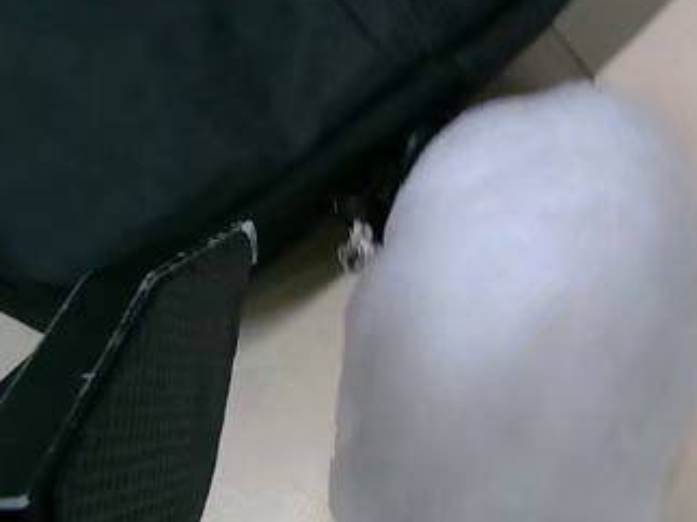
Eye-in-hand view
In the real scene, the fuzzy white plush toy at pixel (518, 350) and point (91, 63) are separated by 9.0 cm, point to point.
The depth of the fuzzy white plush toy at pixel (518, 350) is 10.5 cm.
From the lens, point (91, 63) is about 14.9 cm away.
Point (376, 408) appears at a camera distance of 11.4 cm.
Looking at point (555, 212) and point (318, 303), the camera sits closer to point (555, 212).
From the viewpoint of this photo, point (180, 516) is 8.2 cm away.
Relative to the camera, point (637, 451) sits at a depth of 11.1 cm.
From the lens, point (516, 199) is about 11.9 cm away.
